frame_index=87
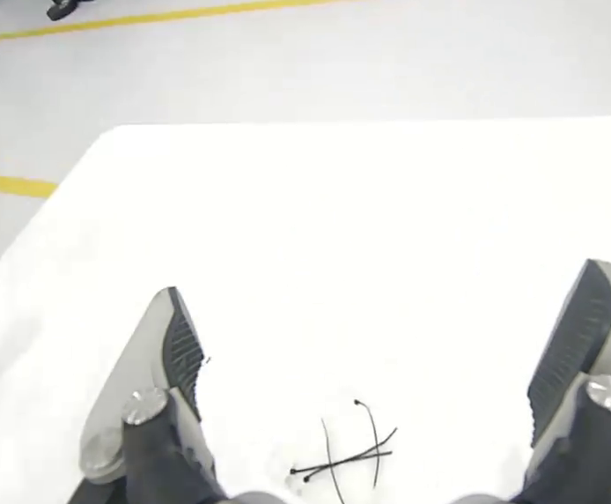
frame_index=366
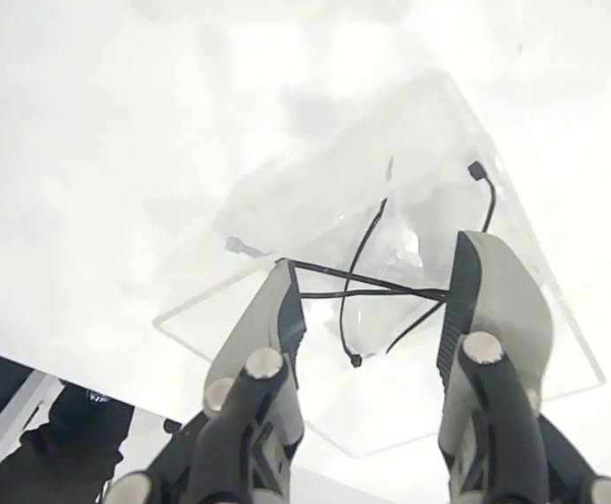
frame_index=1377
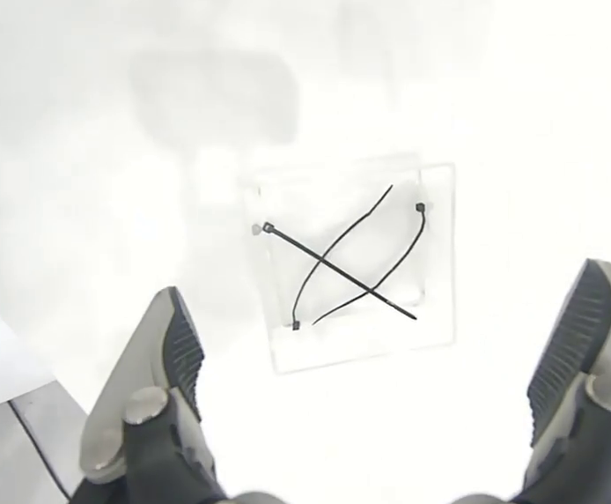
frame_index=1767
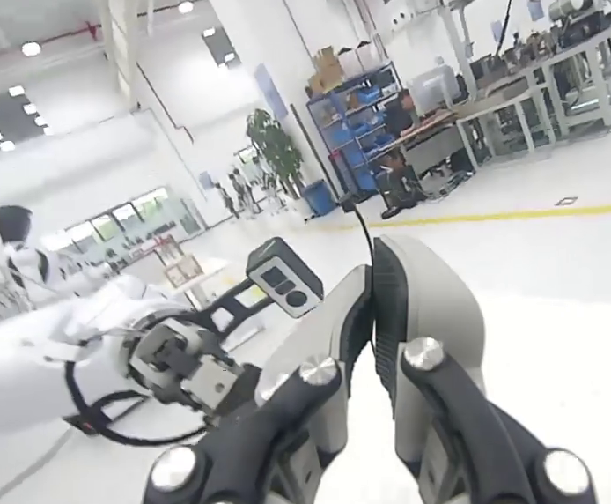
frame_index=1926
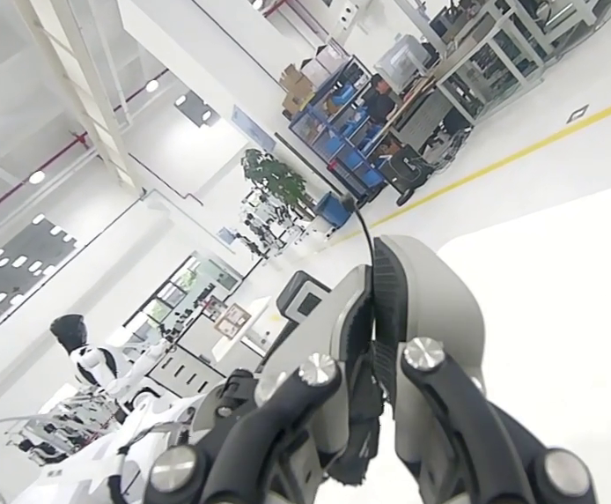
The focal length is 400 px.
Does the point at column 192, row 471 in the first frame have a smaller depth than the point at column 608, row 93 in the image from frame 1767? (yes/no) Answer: yes
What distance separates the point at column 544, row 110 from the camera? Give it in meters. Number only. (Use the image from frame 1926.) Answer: 2.691
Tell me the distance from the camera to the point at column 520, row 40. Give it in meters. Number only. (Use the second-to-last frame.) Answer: 3.921
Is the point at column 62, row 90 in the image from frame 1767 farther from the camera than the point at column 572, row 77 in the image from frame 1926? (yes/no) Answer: yes
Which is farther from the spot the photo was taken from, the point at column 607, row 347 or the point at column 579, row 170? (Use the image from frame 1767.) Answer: point at column 579, row 170
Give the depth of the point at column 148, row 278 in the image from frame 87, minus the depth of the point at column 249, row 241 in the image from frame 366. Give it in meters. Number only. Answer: 0.439
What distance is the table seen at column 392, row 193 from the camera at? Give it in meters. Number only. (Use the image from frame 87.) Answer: 0.488
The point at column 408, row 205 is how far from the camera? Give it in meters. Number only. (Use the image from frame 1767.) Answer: 4.064
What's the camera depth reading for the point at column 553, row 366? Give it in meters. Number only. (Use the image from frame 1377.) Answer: 0.080
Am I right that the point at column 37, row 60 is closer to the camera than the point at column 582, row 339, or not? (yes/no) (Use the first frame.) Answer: no
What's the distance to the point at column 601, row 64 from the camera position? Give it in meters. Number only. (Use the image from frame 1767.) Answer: 3.322
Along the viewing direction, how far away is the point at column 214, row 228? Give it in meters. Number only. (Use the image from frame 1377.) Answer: 0.214
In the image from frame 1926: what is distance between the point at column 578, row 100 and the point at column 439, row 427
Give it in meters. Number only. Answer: 3.084
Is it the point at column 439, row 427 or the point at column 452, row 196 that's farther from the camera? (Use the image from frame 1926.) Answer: point at column 452, row 196
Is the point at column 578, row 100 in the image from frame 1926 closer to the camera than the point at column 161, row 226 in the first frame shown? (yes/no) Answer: no
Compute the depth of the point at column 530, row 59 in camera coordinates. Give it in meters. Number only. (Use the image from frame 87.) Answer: 1.428
